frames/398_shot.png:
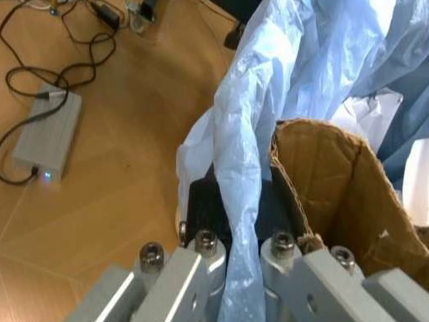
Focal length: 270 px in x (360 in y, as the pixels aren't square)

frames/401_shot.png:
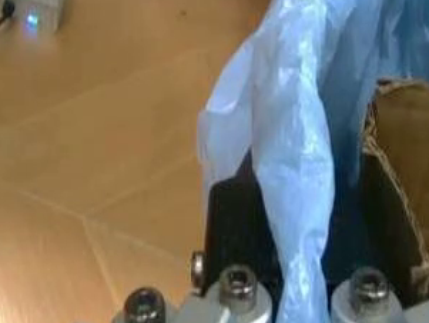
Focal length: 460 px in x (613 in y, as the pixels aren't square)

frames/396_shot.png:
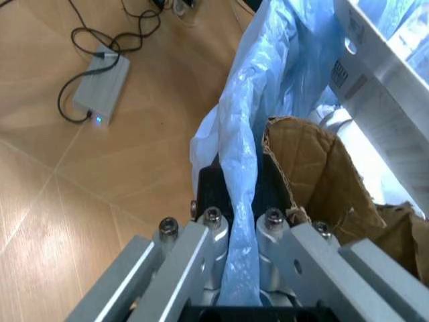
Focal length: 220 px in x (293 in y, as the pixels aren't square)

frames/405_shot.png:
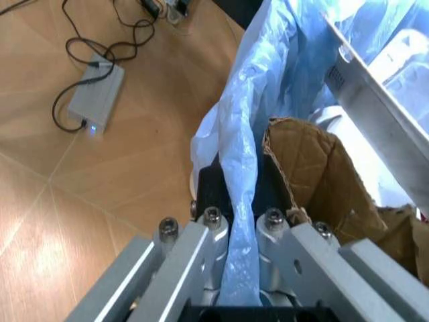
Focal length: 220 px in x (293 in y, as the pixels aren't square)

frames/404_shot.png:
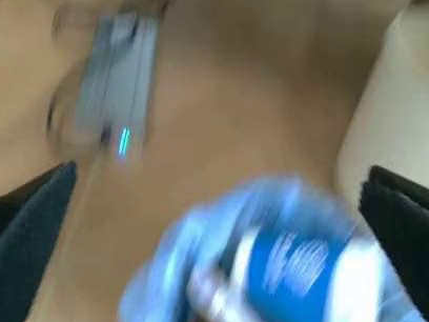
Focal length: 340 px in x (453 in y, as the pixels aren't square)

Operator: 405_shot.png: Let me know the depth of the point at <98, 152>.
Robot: Its depth is about 0.86 metres.
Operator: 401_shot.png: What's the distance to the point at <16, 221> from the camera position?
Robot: Roughly 0.66 metres.
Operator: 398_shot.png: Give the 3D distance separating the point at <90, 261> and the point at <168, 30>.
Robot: Around 1.01 metres, point to point.
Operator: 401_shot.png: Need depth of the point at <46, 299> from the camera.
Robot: About 0.63 metres.
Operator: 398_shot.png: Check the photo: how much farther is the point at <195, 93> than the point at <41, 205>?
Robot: Around 0.53 metres, I think.
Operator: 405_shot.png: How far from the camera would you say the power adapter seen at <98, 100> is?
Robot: Maybe 0.89 metres.
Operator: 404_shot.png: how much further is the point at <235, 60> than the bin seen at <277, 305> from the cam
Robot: Estimated 0.57 metres.
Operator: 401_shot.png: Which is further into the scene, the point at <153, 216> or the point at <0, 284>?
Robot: The point at <153, 216>, it's more distant.
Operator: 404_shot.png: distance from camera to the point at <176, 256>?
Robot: The camera is 0.29 metres from the point at <176, 256>.
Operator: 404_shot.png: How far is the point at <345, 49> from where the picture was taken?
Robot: 1.01 metres or so.
